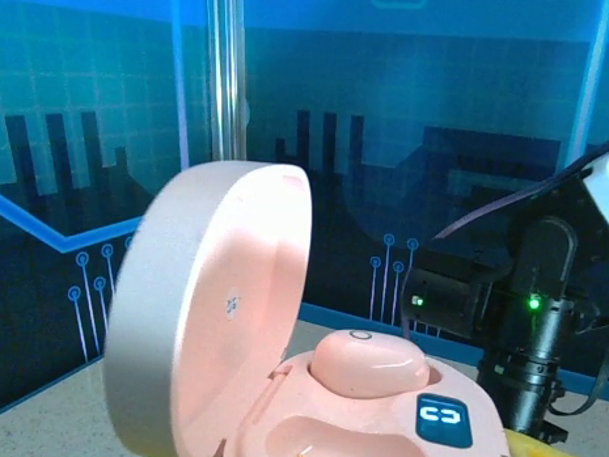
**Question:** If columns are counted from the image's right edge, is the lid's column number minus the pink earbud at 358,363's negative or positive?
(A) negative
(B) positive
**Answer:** B

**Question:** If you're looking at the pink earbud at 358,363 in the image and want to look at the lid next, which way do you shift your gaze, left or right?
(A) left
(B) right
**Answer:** A

